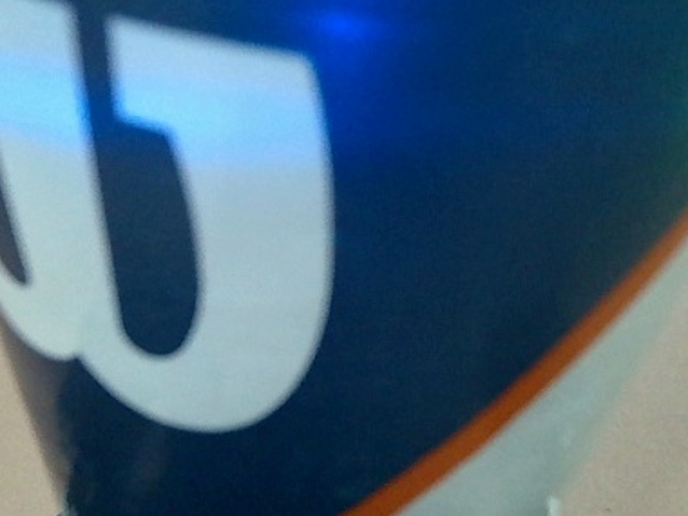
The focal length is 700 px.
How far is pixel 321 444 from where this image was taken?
6.1cm

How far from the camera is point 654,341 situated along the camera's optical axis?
10.37 inches

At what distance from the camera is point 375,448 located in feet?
0.20

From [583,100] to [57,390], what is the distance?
5.4 cm

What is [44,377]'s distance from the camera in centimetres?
6.8

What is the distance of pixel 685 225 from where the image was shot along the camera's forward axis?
0.404 ft

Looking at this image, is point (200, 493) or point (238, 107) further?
point (200, 493)

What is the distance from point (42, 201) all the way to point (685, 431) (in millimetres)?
260

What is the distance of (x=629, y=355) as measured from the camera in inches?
10.02

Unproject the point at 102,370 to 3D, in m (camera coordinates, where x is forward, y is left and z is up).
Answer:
(0.062, 0.021, -0.010)

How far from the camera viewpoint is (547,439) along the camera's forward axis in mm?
112

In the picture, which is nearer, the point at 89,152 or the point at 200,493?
the point at 89,152

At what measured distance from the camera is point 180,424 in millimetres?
62

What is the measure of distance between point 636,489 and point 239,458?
0.21 meters

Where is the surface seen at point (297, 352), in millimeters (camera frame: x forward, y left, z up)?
(56, 4, -7)

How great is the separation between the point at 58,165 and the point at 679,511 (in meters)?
0.24

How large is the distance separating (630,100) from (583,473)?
0.22 metres

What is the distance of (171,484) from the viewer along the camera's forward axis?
0.244 feet

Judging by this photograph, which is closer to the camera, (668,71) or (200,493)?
(668,71)

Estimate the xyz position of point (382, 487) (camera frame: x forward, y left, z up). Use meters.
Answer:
(0.073, -0.004, -0.024)
